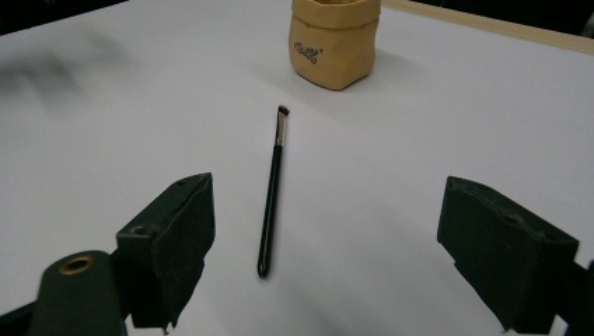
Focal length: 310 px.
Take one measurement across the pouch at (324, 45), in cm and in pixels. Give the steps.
Actual size ≈ 7.8 cm
Opposite edges: (289, 45), (374, 45)
Size in pixels = 374 - 289 = 85 px
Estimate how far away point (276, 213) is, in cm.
19.3
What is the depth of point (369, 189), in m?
0.198
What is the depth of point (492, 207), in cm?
7.7
